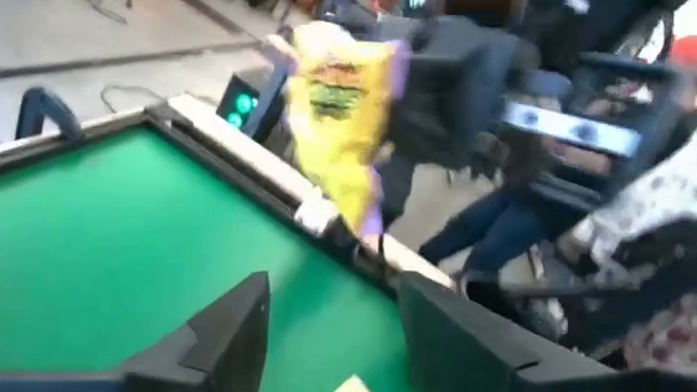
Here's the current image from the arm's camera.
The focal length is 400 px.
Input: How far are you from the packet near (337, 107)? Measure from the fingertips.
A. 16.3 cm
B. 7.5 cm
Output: B
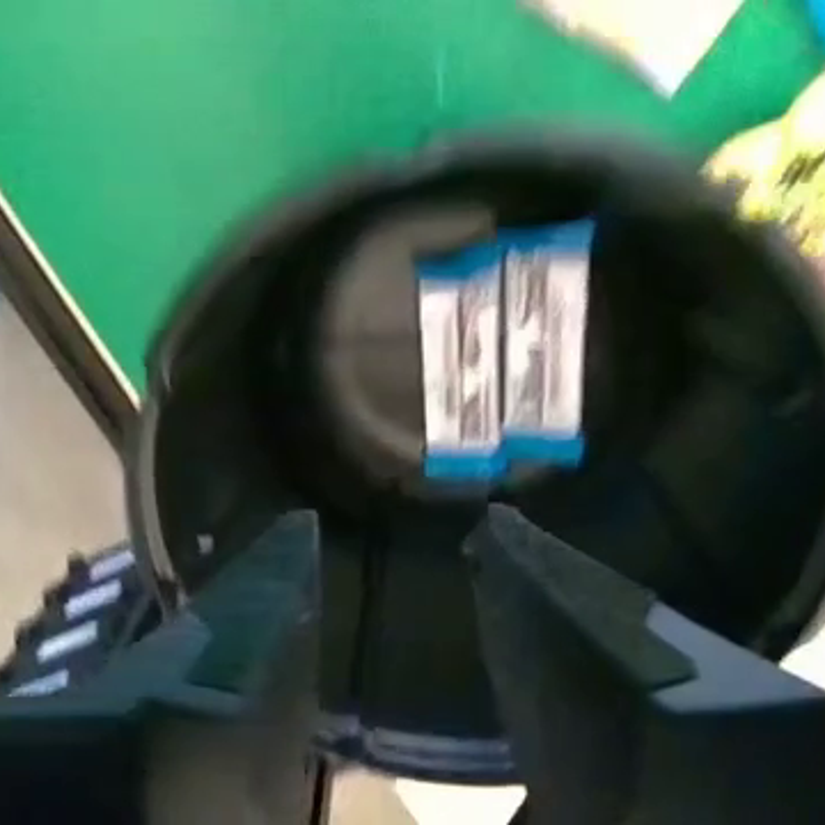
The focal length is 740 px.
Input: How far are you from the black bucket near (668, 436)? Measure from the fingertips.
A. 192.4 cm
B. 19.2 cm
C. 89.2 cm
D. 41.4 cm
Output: B
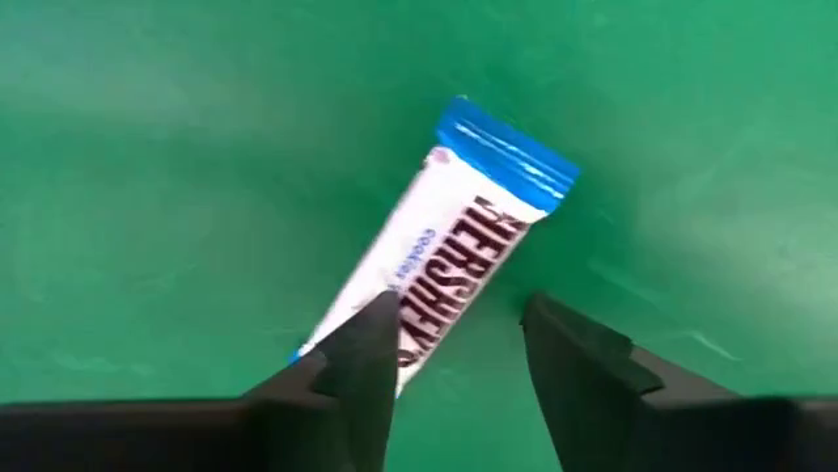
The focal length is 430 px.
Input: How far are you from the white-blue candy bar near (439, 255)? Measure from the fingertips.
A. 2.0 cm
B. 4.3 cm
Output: A
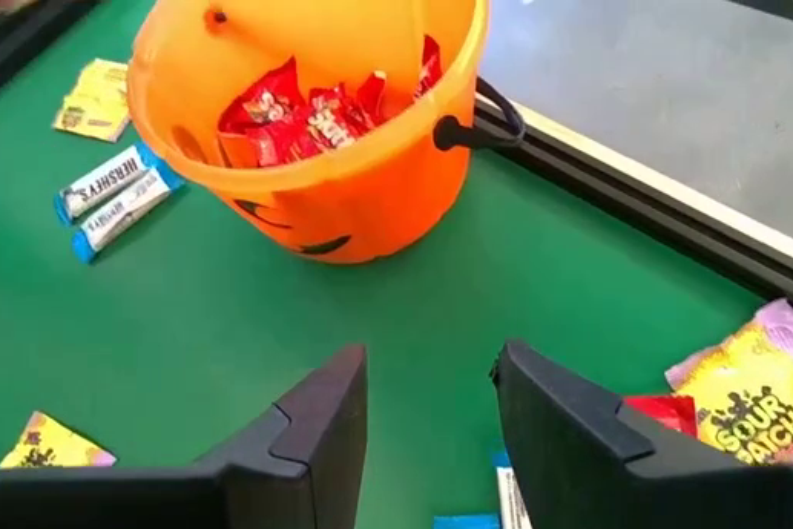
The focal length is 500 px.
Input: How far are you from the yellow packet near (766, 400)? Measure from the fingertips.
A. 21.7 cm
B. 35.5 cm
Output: A
